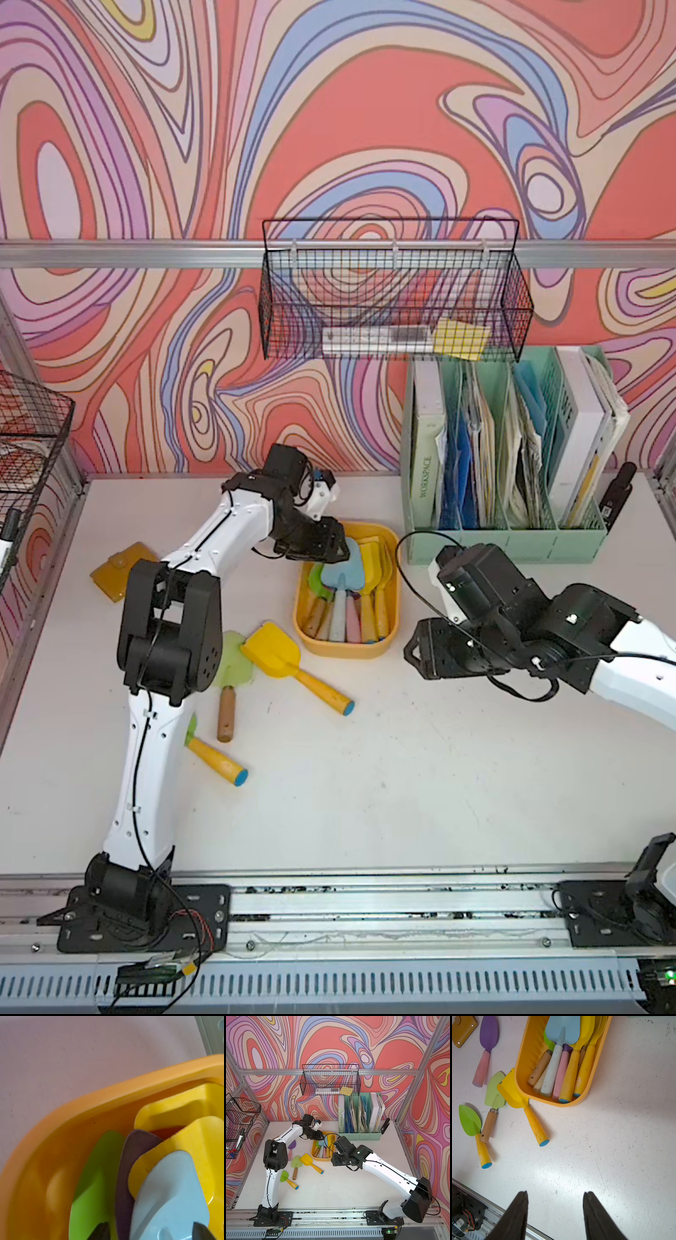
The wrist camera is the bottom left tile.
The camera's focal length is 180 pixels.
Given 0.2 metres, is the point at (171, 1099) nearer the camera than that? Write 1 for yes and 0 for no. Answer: 1
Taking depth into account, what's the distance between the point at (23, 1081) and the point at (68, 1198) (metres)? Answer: About 0.078 metres.
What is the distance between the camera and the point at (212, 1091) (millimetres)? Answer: About 114 millimetres.
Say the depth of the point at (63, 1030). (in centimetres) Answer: About 13.9 centimetres.
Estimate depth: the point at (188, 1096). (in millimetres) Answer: About 116 millimetres.
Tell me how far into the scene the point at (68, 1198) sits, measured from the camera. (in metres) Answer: About 0.128 metres.
